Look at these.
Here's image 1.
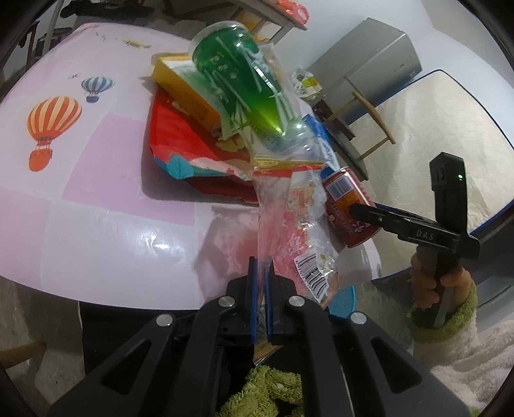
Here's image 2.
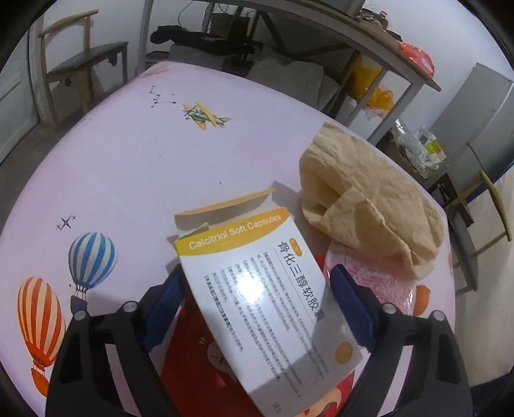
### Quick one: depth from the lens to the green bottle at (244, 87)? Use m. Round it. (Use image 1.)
0.15 m

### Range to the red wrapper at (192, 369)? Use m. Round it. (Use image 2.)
0.09 m

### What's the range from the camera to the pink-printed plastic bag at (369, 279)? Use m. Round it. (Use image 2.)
0.12 m

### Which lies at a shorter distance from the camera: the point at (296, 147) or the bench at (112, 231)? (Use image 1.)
the bench at (112, 231)

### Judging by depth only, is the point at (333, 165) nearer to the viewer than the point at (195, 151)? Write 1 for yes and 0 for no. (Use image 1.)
0

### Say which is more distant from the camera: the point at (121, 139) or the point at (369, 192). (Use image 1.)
the point at (369, 192)

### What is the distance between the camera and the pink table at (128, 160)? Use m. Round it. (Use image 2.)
0.15 m

